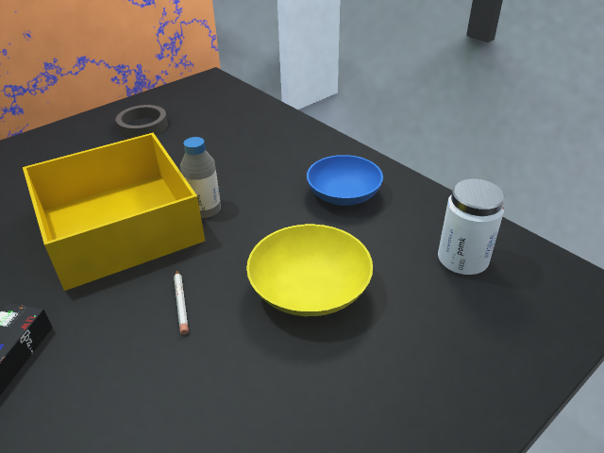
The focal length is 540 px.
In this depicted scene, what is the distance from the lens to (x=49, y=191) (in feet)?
2.812

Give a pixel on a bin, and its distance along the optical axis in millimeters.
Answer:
(109, 197), 893 millimeters

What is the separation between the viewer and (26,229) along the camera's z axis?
83.6cm

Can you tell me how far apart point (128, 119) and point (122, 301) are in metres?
0.506

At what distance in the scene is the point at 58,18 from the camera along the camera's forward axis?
3.335 feet

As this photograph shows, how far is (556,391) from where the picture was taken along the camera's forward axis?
0.600 metres

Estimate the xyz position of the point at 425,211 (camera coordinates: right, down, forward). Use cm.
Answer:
(19.6, -2.3, 85.3)

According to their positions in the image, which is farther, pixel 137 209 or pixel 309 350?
pixel 137 209

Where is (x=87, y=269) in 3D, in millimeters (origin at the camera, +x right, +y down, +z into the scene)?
(-293, 59, 732)

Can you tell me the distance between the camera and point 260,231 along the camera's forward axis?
82.3 centimetres

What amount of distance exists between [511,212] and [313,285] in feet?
4.412

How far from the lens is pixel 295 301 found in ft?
2.313

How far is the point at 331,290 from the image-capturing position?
72.0 cm

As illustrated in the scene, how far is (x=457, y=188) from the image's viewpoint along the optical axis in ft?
2.291

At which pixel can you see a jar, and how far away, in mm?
(471,226), 683 mm

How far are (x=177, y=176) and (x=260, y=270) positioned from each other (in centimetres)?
20.4

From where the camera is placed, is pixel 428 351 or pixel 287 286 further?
pixel 287 286

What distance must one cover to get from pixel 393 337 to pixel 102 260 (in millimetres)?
403

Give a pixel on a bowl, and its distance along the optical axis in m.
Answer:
(344, 179), 0.918 m

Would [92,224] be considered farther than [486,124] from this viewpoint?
No
